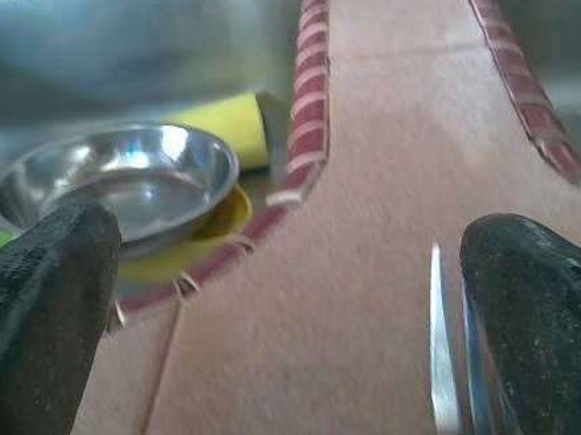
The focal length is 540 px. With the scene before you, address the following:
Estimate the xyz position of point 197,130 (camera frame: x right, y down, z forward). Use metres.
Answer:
(-0.060, -0.057, 0.340)

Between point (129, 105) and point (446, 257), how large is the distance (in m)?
0.39

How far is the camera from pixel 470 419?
10.7 centimetres

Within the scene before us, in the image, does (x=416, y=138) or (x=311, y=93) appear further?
(x=311, y=93)

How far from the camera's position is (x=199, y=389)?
123mm

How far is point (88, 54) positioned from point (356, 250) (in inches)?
14.59

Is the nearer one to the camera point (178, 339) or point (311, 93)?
point (178, 339)

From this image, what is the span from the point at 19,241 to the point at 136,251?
20.9cm

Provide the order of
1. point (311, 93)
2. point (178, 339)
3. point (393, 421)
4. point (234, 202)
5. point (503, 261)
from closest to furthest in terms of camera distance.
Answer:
1. point (503, 261)
2. point (393, 421)
3. point (178, 339)
4. point (311, 93)
5. point (234, 202)

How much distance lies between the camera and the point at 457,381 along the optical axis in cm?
11.1

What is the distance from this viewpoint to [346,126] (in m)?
0.19

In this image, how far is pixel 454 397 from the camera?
0.359ft

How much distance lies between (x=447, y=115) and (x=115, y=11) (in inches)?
12.39

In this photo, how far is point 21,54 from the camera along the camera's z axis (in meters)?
0.43

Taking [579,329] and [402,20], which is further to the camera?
[402,20]

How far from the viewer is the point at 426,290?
0.14m

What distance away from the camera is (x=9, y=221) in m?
0.28

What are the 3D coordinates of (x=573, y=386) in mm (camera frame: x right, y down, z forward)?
(37, 22, 74)

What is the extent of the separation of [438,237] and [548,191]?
35 millimetres

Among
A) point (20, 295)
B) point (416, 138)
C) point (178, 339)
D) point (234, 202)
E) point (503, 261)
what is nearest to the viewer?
point (20, 295)

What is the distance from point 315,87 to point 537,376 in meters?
0.15

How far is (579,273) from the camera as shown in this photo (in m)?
0.08

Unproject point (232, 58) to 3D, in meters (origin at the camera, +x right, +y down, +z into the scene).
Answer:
(-0.048, -0.129, 0.424)
